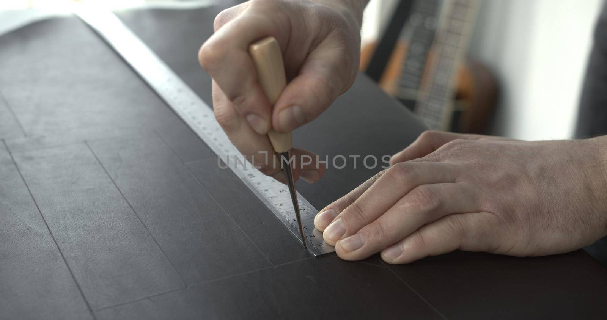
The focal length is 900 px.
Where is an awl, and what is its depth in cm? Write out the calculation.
Location: (272, 90)
Opposite edges: (263, 39), (303, 246)
Apparent size = sqrt((303 - 263)^2 + (246 - 39)^2) = 211 px
True size ≈ 13.9 cm
Depth = focal length * true size / apparent size = 900 * 13.9 / 211 = 59.3 cm
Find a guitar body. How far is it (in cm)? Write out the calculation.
Location: (466, 88)
Opposite edges: (361, 54), (494, 107)
Apparent size = sqrt((494 - 361)^2 + (107 - 54)^2) = 143 px
True size ≈ 23.9 cm
Depth = focal length * true size / apparent size = 900 * 23.9 / 143 = 150.4 cm
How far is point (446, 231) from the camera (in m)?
0.631
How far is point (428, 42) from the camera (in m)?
1.502
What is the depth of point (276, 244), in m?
0.638
